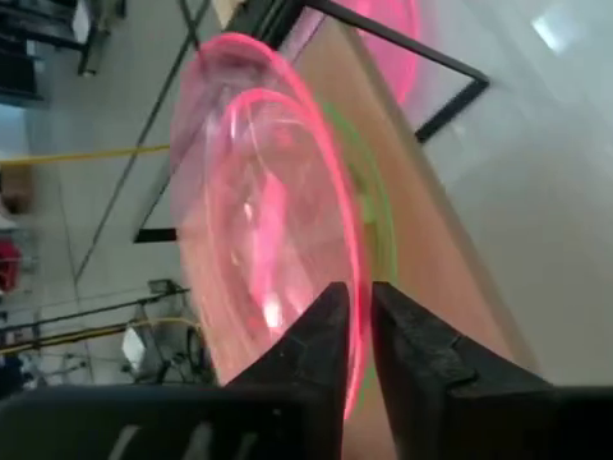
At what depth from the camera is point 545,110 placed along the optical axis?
228mm

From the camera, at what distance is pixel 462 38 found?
0.262m

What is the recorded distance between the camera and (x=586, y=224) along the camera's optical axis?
21.6 centimetres

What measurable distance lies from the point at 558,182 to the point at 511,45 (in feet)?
0.283

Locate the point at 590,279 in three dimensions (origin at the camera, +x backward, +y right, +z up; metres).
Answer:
(-0.217, 0.155, -0.027)

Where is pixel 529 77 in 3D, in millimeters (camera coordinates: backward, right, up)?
(-233, 129, 89)

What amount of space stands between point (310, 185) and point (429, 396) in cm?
10.5

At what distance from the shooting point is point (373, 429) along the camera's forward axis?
150 millimetres

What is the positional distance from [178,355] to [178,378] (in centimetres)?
14.2

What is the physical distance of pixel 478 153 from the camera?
26.1 cm

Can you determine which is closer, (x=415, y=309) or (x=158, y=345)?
(x=415, y=309)

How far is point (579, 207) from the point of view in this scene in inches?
8.60

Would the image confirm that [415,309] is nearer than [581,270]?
Yes

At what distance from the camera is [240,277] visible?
0.209 m

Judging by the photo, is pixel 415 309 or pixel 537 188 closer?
pixel 415 309

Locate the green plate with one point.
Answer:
[379,220]

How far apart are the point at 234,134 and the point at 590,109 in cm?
18.6

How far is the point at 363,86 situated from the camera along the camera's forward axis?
0.470ft
